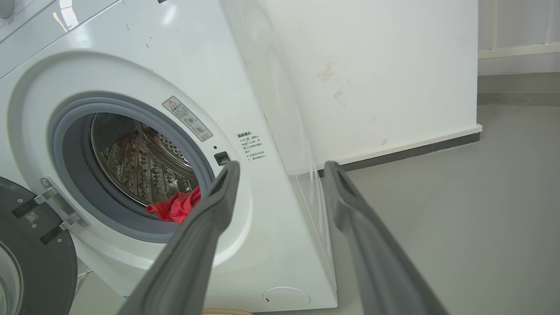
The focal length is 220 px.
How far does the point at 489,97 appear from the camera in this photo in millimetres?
1085

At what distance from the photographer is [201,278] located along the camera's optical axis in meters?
0.07

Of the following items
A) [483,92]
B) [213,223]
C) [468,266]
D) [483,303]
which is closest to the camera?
[213,223]

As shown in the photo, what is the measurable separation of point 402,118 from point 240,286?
83.9 cm

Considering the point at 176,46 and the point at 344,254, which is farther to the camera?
the point at 344,254

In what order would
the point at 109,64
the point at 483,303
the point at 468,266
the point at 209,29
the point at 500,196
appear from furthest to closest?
the point at 500,196 → the point at 468,266 → the point at 483,303 → the point at 109,64 → the point at 209,29

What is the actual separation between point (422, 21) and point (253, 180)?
2.689 feet

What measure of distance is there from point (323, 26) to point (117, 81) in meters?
0.70

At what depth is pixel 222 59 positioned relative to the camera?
0.27 m

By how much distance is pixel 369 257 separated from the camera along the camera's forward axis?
0.220 ft

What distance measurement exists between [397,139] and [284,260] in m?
0.74

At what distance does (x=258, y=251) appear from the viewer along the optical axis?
1.448ft

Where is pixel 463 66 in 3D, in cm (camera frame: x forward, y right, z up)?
(76.0, 67.6, 32.5)

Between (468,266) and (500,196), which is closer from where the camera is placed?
(468,266)

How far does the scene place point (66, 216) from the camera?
472 mm

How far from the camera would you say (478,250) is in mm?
536

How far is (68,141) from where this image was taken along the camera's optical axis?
0.41 meters

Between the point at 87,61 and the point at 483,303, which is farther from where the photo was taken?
the point at 483,303

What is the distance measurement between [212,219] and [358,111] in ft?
2.98

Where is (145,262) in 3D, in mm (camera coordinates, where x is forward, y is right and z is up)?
(525, -329, -266)

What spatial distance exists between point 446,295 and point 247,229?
0.49 meters

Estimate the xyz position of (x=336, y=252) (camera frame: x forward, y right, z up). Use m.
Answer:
(0.685, 0.185, -0.310)

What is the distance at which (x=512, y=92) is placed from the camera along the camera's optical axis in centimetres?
102.1
